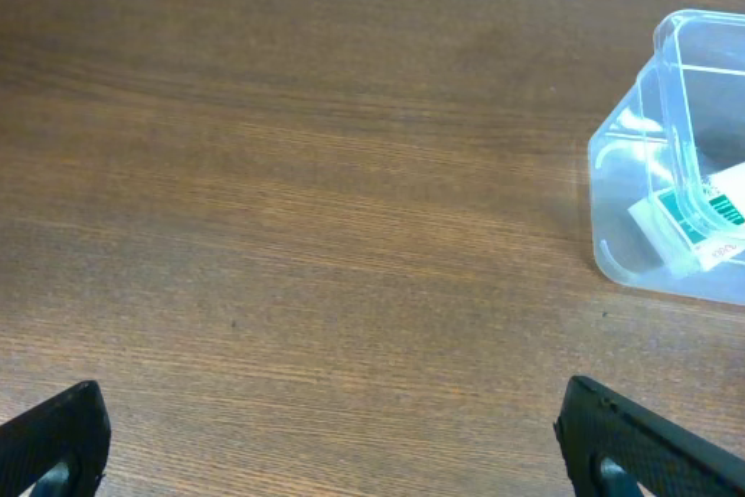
* **gripper translation to the container at 693,149:** right by 16 cm, then up by 2 cm, then forward by 14 cm
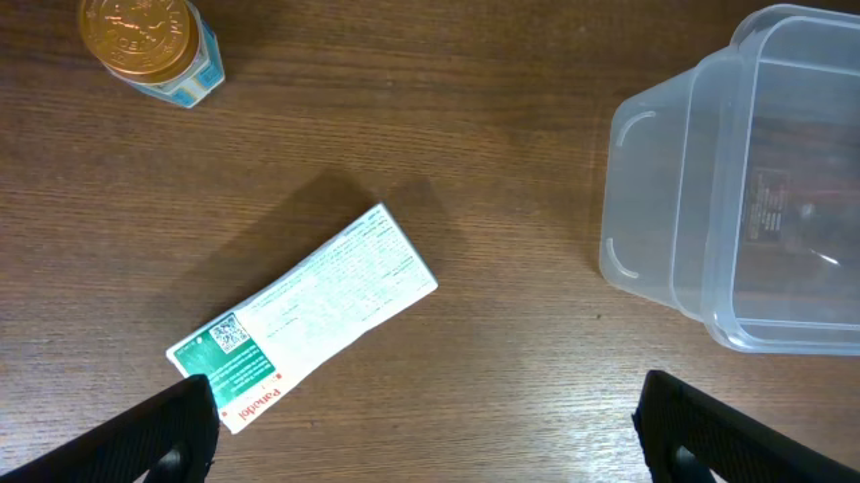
* **gripper translation to the small bottle at 151,40:** left by 11 cm, then up by 7 cm, then forward by 11 cm
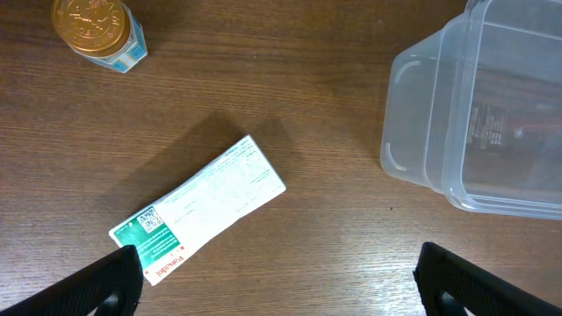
* **gripper translation to the small bottle at 98,27:** left by 11 cm, then up by 7 cm, then forward by 11 cm
